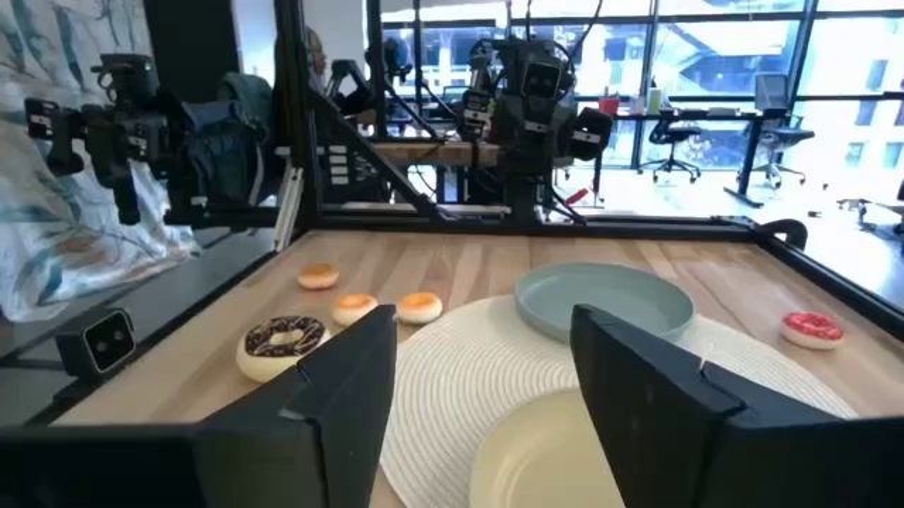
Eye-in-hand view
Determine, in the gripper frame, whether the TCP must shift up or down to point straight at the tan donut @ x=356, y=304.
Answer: down
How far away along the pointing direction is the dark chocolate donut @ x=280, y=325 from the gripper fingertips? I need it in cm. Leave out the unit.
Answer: 28.3
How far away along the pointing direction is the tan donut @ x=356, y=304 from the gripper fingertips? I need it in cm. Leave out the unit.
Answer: 34.9
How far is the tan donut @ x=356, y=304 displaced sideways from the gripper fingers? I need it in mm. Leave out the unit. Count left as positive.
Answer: 110
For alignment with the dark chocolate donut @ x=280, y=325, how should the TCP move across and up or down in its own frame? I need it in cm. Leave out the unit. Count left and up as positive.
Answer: 16.9, -15.7
